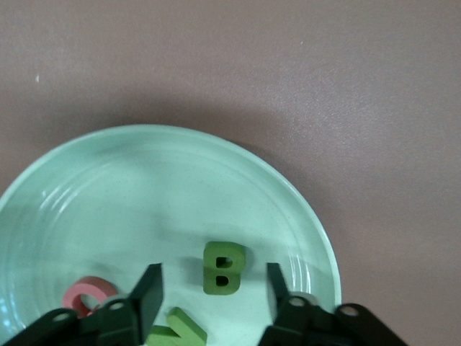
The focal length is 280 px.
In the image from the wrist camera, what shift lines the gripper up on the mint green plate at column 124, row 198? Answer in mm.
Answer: 52 left, then 46 up
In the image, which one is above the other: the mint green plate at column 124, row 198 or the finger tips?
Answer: the mint green plate at column 124, row 198
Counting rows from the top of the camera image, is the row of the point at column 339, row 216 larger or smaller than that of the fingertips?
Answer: smaller
